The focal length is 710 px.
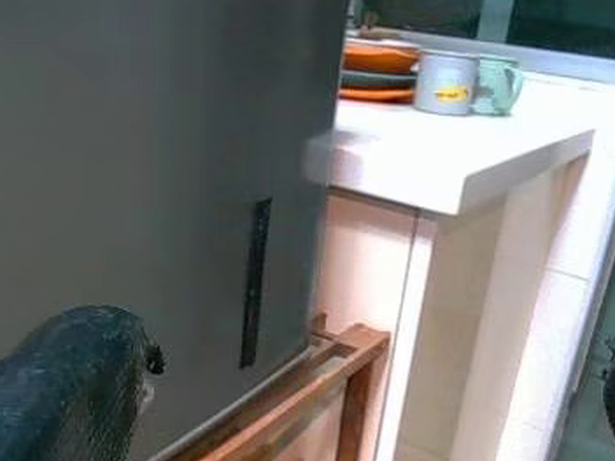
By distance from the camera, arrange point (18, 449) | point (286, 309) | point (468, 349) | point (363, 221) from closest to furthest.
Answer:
1. point (18, 449)
2. point (286, 309)
3. point (363, 221)
4. point (468, 349)

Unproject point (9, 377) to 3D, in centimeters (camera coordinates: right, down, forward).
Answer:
(-3.0, 1.5, 7.1)

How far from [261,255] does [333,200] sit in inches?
8.13

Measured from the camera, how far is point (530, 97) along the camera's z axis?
1.046 meters

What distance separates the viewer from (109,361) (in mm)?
82

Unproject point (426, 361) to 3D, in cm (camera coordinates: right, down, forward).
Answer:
(11.7, 13.1, 69.0)

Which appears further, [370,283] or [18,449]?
[370,283]

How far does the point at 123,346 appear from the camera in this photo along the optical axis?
88 mm

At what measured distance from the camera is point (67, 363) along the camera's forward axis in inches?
2.93

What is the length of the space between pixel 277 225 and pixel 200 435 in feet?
0.472

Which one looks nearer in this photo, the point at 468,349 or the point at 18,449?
the point at 18,449

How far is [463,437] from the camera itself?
91.4 cm

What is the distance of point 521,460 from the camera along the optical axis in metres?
1.166

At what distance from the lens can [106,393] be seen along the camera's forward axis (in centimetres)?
8.0

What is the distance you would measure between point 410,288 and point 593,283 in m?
0.541

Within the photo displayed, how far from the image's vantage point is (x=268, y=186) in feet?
1.456

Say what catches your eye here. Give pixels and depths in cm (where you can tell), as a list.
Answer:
- white counter (466, 151)
- mug (449, 83): 93.8 cm

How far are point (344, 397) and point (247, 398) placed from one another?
0.191 metres
